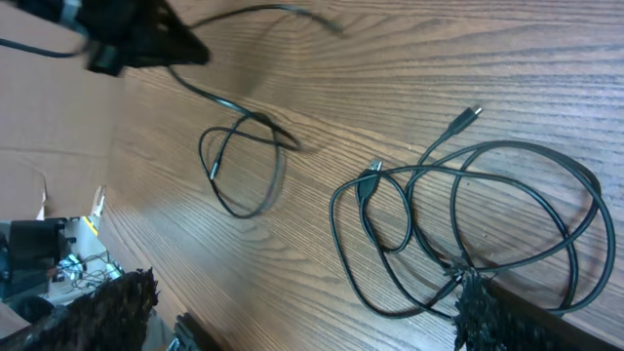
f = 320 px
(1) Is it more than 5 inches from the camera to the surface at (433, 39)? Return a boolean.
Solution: true
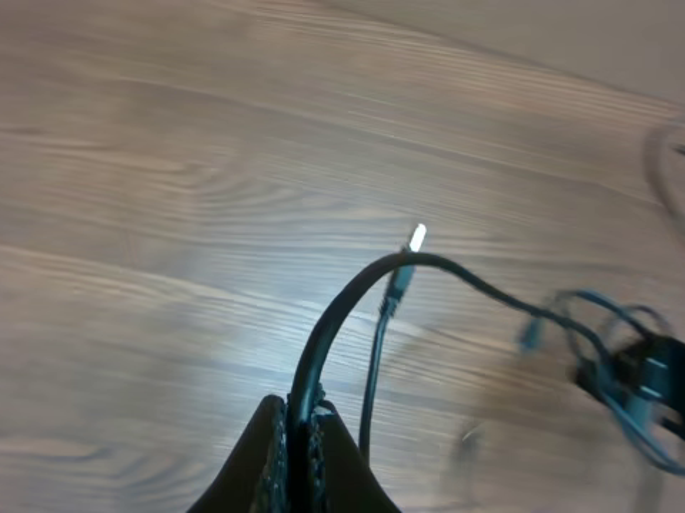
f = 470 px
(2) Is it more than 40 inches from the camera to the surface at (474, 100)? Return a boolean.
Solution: false
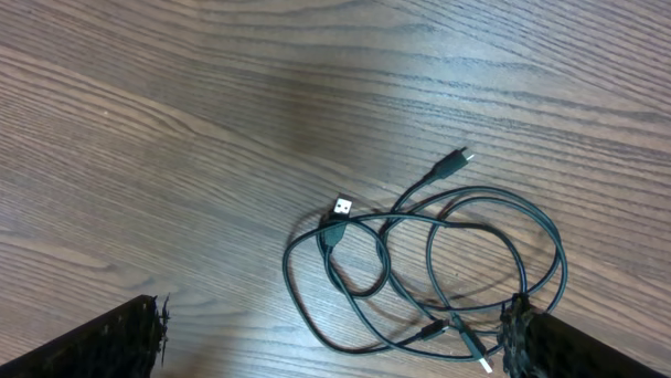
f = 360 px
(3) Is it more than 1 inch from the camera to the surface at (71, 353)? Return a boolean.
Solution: true
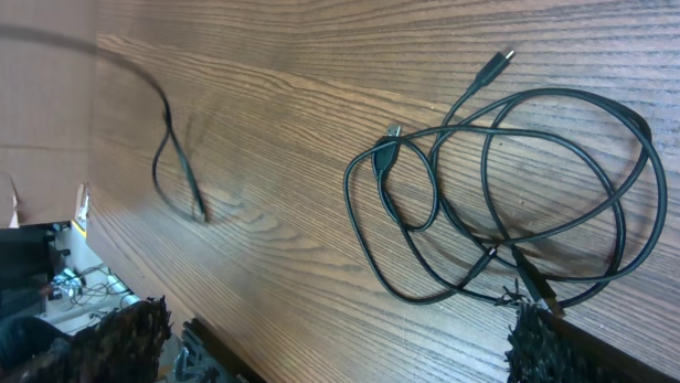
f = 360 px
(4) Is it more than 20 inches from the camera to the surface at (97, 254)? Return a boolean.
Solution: true
